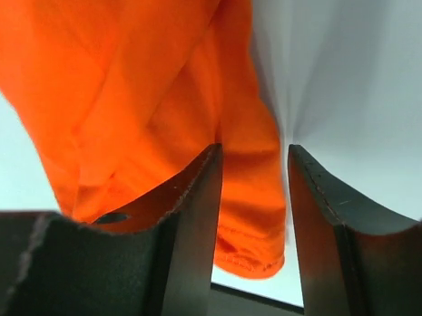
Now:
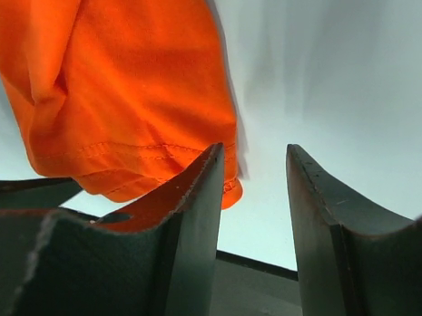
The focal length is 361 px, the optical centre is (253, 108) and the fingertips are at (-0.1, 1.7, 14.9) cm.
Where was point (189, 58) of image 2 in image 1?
[250, 161]
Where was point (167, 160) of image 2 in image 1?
[217, 242]
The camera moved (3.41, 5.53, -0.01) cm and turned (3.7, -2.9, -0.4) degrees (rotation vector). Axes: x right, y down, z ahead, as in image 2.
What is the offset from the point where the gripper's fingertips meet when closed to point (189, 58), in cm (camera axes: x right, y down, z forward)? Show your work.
Same point in image 1: (250, 161)
Lens distortion: small
Corrected for the turn = (250, 161) rotated by (-3.7, 2.9, 0.4) degrees = (268, 185)
Shift in y = 185 - 58 = 127 px
Pixels from centre = 185 - 108 = 77 px
Depth = (focal length * move down - pixels from centre * move ahead) / shift = (361 * 5.53 - 77 * (-0.01)) / 127 = (1996.33 - (-0.77)) / 127 = 1997.1 / 127 = 15.7 cm
Right of the camera = (x - centre x) * depth / focal length = (189 - 253) * 15.7 / 361 = -2.8 cm
Down from the camera = (y - centre y) * depth / focal length = (58 - 108) * 15.7 / 361 = -2.2 cm
Offset = (right, down, depth) - fingertips = (-2.8, -2.2, 15.7) - (-0.1, 1.7, 14.9) = (-2.7, -3.9, 0.8) cm
Between the fingers? no
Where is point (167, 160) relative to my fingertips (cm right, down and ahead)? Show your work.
Same point in image 1: (217, 242)
Lens distortion: small
Corrected for the turn = (217, 242) rotated by (-3.7, 2.9, 0.4) degrees = (234, 268)
Shift in y = 268 - 160 = 108 px
Pixels from centre = 268 - 108 = 160 px
Depth = (focal length * move down - pixels from centre * move ahead) / shift = (361 * 5.53 - 160 * (-0.01)) / 108 = (1996.33 - (-1.6)) / 108 = 1997.93 / 108 = 18.5 cm
Right of the camera = (x - centre x) * depth / focal length = (167 - 253) * 18.5 / 361 = -4.4 cm
Down from the camera = (y - centre y) * depth / focal length = (160 - 108) * 18.5 / 361 = 2.7 cm
Offset = (right, down, depth) - fingertips = (-4.4, 2.7, 18.5) - (-0.1, 1.7, 14.9) = (-4.3, 1.0, 3.6) cm
Between the fingers? no
